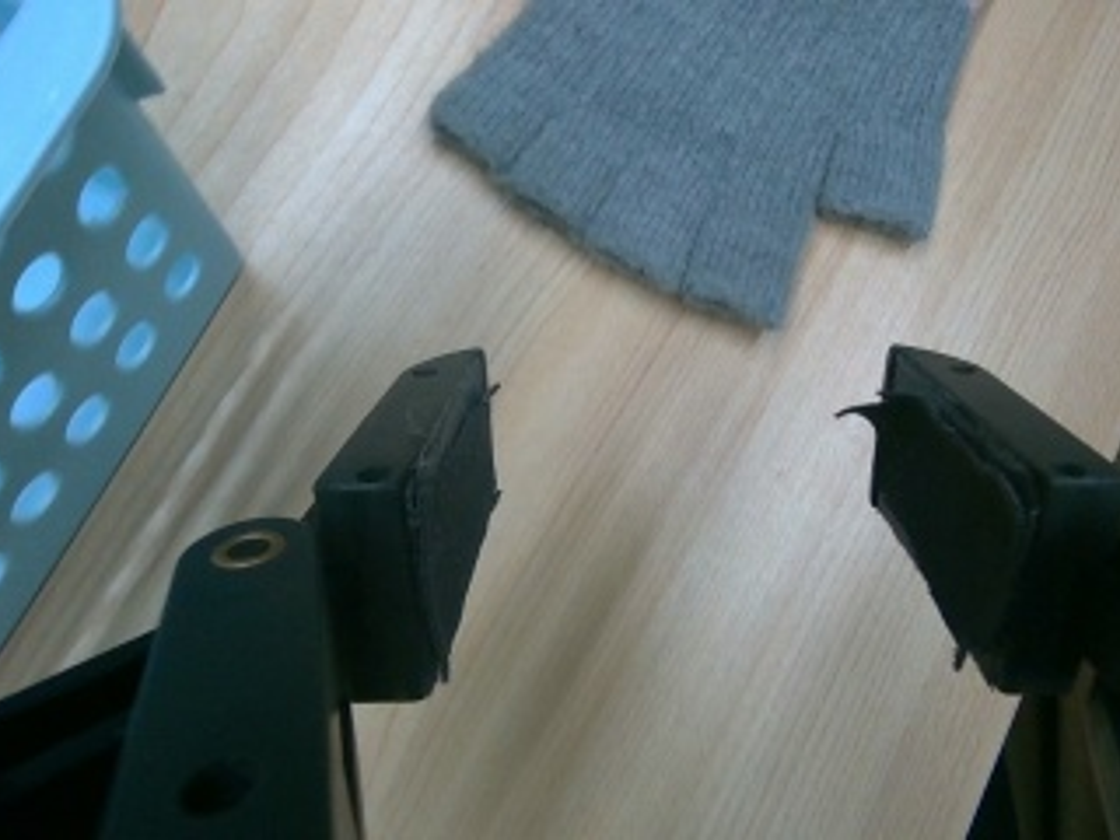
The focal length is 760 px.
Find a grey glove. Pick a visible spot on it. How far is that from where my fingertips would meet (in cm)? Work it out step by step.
Where the fingertips would meet: pixel (702, 470), depth ≈ 11.4 cm
Grey glove: pixel (719, 134), depth ≈ 18.6 cm
Forward = object depth - fingertip depth = 18.6 - 11.4 = 7.2 cm
Right of the fingertips ≈ 1.0 cm
Down from the fingertips ≈ -7.8 cm
Total distance = √(forward² + right² + down²) = √(7.2² + 1.0² + (-7.8)²) = 10.7 cm
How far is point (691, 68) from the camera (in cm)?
18.8
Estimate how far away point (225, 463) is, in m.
0.154
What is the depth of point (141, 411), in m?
0.148
